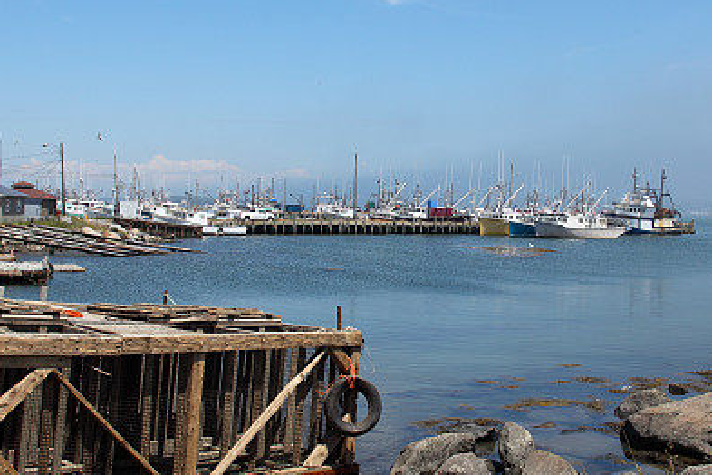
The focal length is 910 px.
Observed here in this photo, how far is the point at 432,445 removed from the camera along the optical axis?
15.9 metres

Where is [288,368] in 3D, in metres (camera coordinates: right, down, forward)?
(-0.97, 1.93, 13.49)

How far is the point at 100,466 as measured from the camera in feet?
39.3

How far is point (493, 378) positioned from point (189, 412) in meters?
16.3

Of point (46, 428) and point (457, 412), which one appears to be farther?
point (457, 412)

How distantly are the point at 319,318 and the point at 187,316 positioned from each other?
27181 millimetres

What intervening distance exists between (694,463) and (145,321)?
1083cm

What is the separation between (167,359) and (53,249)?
67294 mm

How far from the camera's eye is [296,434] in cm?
1360

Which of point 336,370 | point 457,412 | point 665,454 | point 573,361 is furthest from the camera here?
point 573,361

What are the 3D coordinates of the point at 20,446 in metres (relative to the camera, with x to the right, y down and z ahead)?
(-3.98, 2.49, 11.13)

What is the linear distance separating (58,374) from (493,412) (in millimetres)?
13391

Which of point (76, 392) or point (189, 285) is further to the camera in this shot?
point (189, 285)

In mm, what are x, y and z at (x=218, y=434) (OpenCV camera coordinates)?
(-1983, 2850, 13415)

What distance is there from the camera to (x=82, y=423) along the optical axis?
11919 mm

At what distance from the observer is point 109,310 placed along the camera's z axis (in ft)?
50.6

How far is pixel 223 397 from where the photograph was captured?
1327 centimetres

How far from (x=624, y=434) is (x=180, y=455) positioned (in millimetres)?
11327

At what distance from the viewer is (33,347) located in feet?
35.2

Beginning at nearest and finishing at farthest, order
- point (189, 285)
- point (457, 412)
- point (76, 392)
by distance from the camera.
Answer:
point (76, 392) < point (457, 412) < point (189, 285)

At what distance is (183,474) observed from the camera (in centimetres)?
1193

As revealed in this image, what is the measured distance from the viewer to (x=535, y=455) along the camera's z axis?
1585 cm

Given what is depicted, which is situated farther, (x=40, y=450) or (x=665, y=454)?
(x=665, y=454)
